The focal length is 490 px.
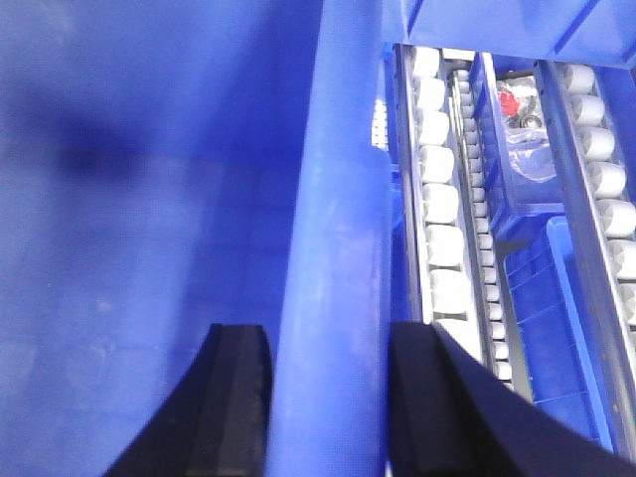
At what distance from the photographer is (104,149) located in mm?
280

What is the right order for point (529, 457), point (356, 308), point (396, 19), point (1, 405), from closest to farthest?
point (529, 457), point (356, 308), point (1, 405), point (396, 19)

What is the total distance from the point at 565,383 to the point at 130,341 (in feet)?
2.311

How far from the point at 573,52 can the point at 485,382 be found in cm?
44.5

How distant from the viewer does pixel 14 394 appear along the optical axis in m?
0.262

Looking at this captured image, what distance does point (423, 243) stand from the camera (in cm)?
36.0

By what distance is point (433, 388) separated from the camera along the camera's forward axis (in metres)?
0.093

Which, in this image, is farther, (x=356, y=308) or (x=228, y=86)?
(x=228, y=86)

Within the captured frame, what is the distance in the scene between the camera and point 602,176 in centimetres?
40.3

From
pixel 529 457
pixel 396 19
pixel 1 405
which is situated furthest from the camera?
pixel 396 19

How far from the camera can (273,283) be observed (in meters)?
0.318

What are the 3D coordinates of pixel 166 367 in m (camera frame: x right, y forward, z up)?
(-0.082, 0.269, -0.079)

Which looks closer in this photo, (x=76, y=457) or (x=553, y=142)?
(x=76, y=457)

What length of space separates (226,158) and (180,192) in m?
0.035

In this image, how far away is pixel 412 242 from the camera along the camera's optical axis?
0.380 m

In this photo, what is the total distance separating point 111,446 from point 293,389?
0.210m

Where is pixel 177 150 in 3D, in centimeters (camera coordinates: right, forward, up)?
(-8.0, 28.2, 4.1)

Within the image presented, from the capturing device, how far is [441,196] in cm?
37.8

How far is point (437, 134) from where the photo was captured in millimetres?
404

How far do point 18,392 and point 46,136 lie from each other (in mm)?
149

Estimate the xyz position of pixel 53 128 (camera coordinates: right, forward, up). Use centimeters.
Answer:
(-15.7, 29.4, 5.6)

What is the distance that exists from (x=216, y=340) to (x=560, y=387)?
0.801 metres
